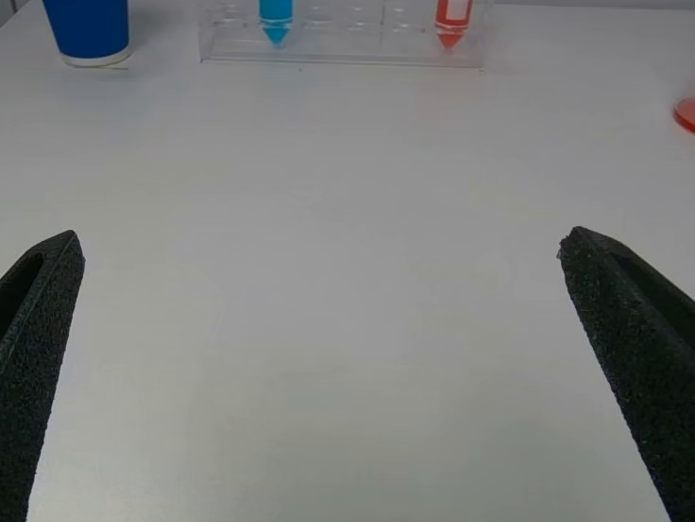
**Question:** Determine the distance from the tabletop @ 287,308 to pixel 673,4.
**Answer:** Best guess: 62.1 centimetres.

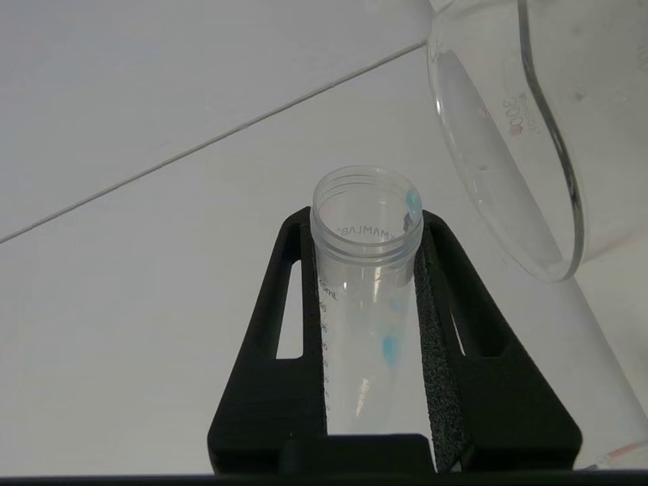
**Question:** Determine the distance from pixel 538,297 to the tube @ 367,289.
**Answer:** Best guess: 31.2 centimetres.

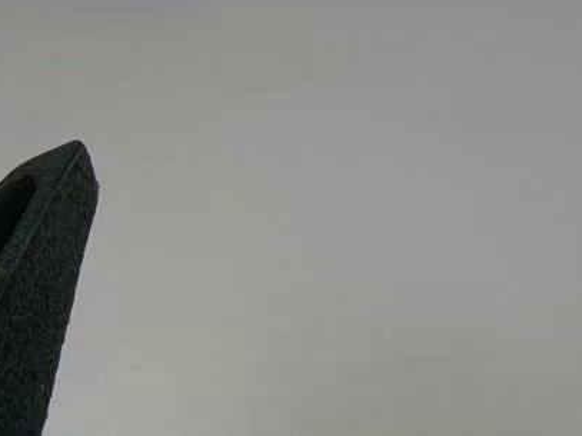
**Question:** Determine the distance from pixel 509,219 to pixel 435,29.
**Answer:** Best guess: 12.4 centimetres.

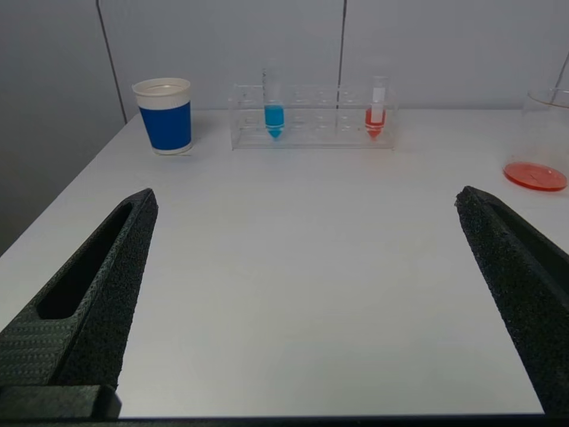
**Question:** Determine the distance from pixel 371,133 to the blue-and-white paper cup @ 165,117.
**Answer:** Best guess: 29.3 centimetres.

